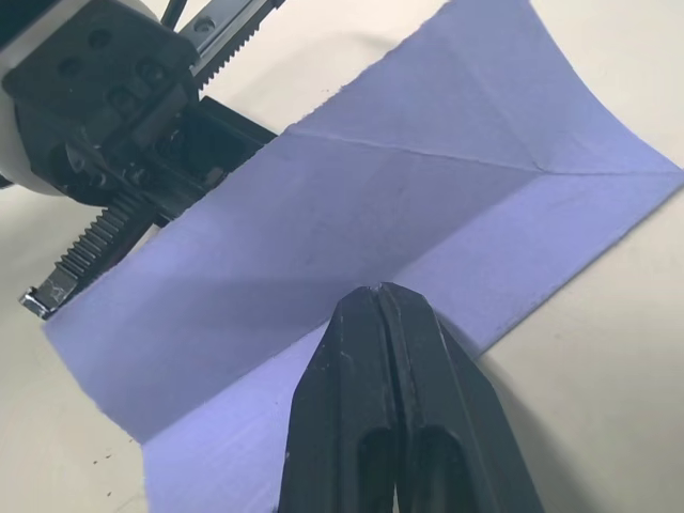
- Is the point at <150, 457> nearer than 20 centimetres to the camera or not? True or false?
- True
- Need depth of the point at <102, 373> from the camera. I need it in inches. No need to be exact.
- 4 inches
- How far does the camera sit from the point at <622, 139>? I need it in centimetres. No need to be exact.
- 11 centimetres
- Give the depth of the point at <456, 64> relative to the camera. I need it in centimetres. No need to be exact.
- 9 centimetres
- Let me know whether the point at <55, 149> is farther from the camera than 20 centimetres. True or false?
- False
